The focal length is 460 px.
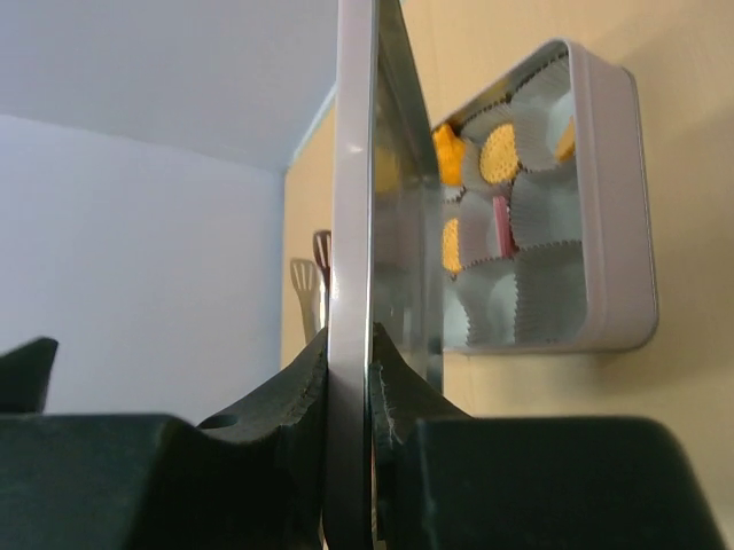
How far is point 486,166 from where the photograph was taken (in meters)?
0.357

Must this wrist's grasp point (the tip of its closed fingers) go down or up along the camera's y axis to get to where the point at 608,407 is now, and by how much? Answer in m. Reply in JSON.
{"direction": "down", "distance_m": 0.057}

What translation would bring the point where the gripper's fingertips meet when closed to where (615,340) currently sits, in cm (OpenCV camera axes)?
(13.7, 1.4, 9.2)

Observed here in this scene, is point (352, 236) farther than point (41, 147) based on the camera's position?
No

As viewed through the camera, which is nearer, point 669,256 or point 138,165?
point 669,256

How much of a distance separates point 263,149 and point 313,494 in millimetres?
904

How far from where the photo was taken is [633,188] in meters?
0.256

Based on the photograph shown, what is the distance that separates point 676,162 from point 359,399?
244 mm

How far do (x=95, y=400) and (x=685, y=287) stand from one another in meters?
0.793

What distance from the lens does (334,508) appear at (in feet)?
0.315

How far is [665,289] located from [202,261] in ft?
2.558

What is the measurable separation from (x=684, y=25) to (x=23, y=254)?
88.0cm

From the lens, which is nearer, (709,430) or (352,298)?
(352,298)

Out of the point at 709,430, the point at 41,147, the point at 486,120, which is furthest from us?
the point at 41,147

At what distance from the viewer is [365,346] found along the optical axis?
0.346ft

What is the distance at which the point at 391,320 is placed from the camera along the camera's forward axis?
165 mm

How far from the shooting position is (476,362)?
0.368 m

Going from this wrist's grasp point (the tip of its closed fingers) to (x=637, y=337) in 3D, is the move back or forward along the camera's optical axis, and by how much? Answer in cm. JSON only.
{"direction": "forward", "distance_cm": 9.5}

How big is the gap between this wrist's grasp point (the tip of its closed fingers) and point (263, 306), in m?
0.770

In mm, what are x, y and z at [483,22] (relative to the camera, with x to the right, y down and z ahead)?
(106, -238, 417)

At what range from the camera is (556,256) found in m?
0.287

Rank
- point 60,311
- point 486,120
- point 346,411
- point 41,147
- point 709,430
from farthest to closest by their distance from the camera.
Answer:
point 41,147
point 60,311
point 486,120
point 709,430
point 346,411

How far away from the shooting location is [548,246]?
28.5cm

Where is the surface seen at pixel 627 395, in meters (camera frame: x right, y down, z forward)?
(0.147, 0.067, 0.256)

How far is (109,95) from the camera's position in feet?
2.420

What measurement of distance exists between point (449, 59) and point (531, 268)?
0.899 ft

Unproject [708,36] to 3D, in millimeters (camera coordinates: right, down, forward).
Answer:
(183, -131, 243)
